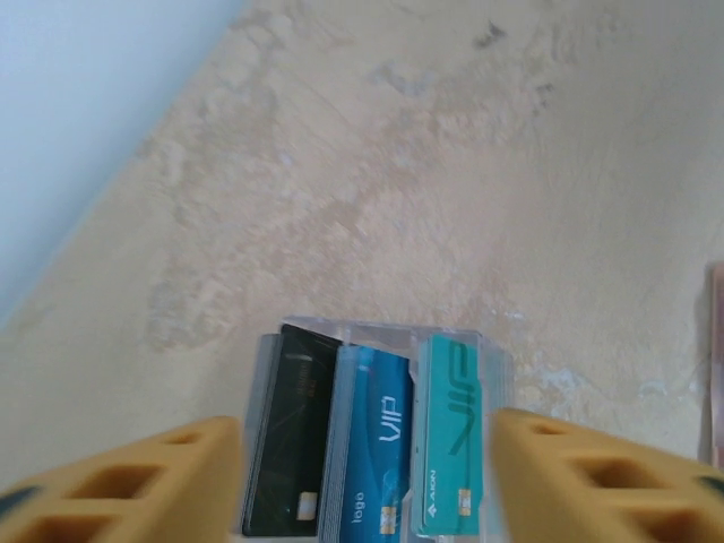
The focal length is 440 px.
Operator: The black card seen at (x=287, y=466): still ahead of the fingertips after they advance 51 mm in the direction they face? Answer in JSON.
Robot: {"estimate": true}
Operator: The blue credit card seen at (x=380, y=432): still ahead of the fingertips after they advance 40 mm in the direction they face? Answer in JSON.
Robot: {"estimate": true}
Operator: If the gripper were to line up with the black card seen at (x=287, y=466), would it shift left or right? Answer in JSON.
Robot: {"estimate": "left"}
